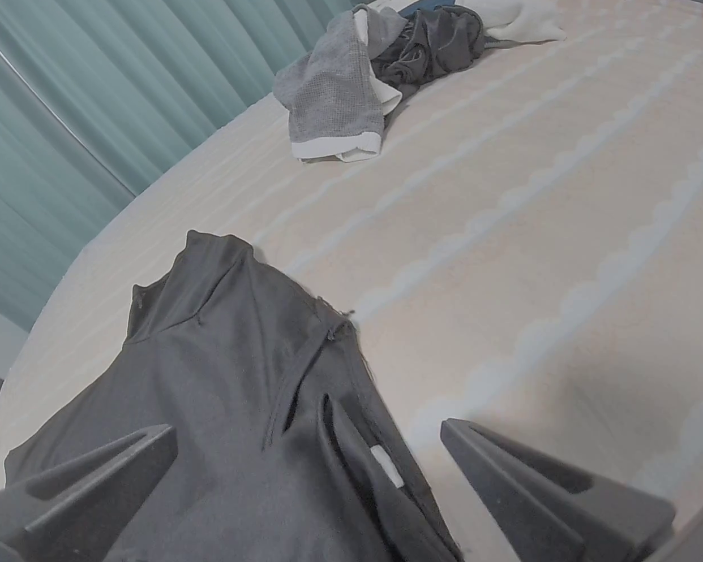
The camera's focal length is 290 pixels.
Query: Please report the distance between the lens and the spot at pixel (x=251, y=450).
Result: About 0.138 meters.
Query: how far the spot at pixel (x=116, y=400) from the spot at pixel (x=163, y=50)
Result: That's roughly 1.532 meters.
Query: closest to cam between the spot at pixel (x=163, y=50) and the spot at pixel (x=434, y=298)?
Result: Pretty sure it's the spot at pixel (x=434, y=298).
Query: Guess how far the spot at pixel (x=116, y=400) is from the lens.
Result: I'd estimate 0.212 meters.
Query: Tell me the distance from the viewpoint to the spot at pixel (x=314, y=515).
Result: About 0.105 meters.
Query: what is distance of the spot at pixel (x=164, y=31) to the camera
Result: Maybe 0.904 meters.
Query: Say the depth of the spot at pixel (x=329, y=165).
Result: Approximately 0.319 meters.
